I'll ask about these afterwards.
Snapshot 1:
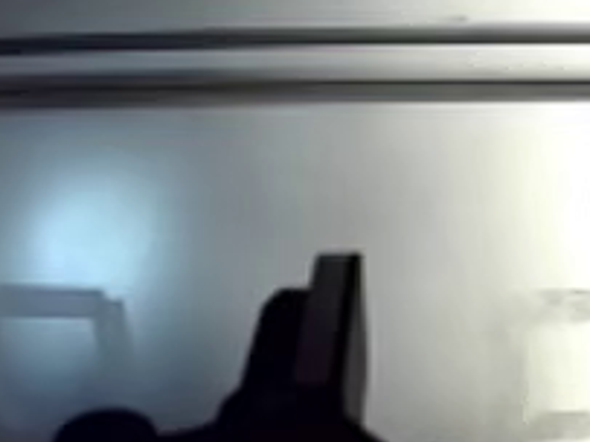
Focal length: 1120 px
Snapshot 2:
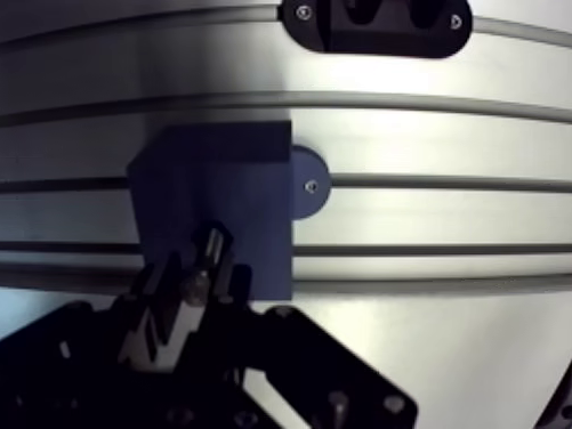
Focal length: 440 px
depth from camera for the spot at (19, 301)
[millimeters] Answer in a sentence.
The z-distance from the camera to the spot at (19, 301) is 303 mm.
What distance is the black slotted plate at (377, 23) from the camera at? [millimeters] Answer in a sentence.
Along the camera's viewing axis, the black slotted plate at (377, 23) is 188 mm out.
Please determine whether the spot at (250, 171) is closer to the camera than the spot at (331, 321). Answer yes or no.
yes
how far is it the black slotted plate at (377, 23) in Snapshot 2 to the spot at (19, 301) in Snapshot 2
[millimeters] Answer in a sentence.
In the real scene, the black slotted plate at (377, 23) in Snapshot 2 and the spot at (19, 301) in Snapshot 2 are separated by 325 mm, point to point.
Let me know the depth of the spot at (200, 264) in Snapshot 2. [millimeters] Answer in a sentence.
The photo places the spot at (200, 264) in Snapshot 2 at a depth of 179 mm.
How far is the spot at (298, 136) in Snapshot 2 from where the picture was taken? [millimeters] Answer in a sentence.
The distance from the camera to the spot at (298, 136) in Snapshot 2 is 253 mm.
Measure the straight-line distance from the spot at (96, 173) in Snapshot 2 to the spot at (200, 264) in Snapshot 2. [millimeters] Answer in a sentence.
Measured point to point, the spot at (96, 173) in Snapshot 2 and the spot at (200, 264) in Snapshot 2 are 132 mm apart.
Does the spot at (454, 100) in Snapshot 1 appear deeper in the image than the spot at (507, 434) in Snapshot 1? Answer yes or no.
no
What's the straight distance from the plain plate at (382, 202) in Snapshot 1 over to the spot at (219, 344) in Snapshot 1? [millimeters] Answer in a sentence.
Measured in 3D, the distance from the plain plate at (382, 202) in Snapshot 1 to the spot at (219, 344) in Snapshot 1 is 127 mm.
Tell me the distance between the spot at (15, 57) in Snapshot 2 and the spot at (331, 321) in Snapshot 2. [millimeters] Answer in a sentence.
Taking depth into account, the spot at (15, 57) in Snapshot 2 and the spot at (331, 321) in Snapshot 2 are 281 mm apart.
